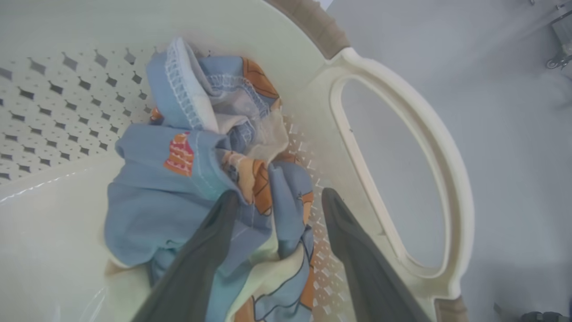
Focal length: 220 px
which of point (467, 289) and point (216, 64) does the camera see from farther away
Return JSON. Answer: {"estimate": "point (467, 289)"}
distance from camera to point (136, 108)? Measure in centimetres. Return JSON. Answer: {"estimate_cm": 17.3}
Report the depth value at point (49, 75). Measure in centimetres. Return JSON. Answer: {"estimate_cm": 12.1}
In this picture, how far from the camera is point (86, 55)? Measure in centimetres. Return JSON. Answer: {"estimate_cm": 12.1}
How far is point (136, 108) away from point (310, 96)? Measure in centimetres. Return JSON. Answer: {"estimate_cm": 14.6}
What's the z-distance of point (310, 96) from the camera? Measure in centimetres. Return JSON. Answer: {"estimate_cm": 11.4}
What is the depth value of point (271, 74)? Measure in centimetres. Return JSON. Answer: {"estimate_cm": 12.2}
